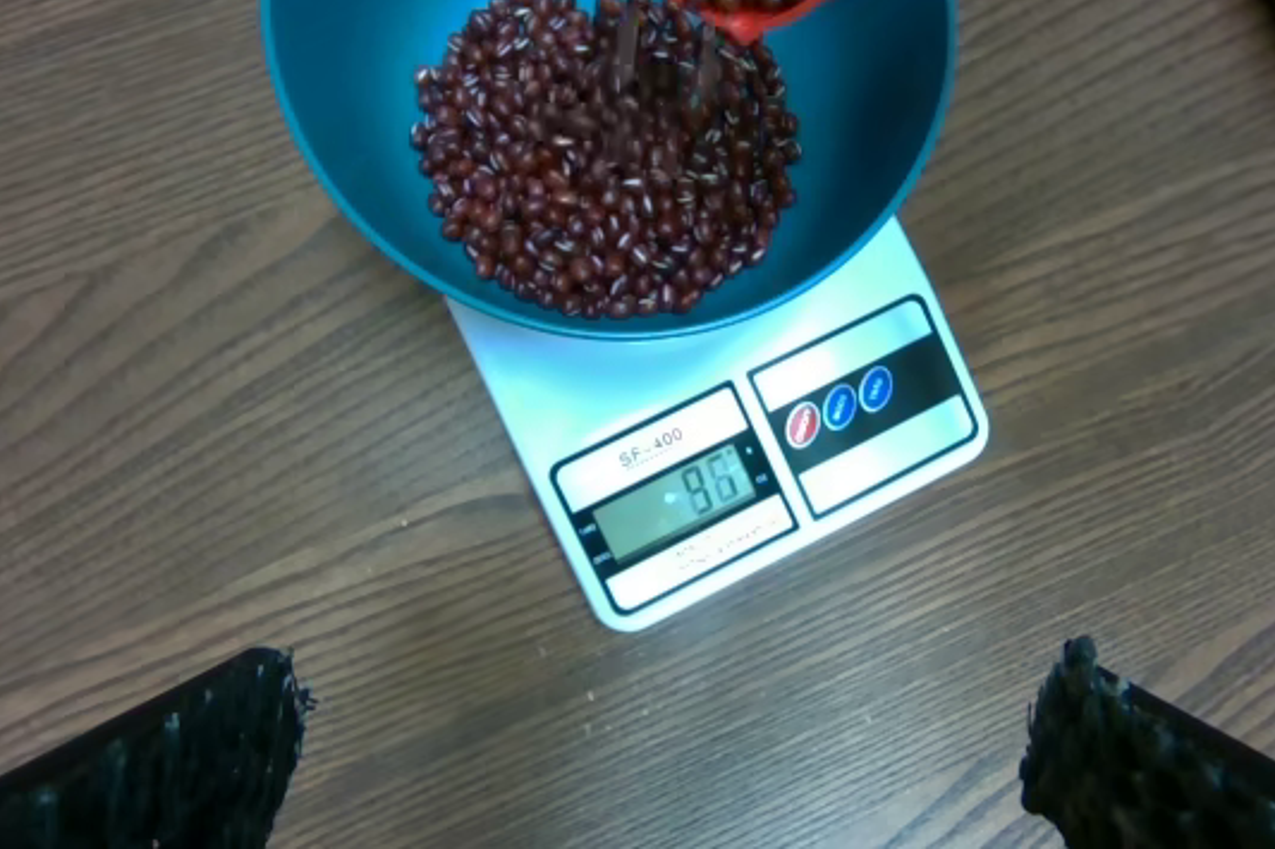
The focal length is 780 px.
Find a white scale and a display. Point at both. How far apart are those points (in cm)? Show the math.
White scale: at (711, 443), depth ≈ 26.0 cm
Display: at (690, 493), depth ≈ 26.0 cm
Gap in the image plane ≈ 1.8 cm
Depth gap = 26.0 - 26.0 = 0.0 cm
Total distance = √(gap in the image plane² + depth gap²) = √(1.8² + 0.0²) = 1.8 cm
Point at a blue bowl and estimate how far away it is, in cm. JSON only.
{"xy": [350, 37], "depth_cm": 21.1}
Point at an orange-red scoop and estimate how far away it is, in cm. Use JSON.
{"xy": [749, 22], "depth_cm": 16.2}
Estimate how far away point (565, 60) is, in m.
0.239
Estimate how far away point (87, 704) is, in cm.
25.4
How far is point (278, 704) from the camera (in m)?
0.093
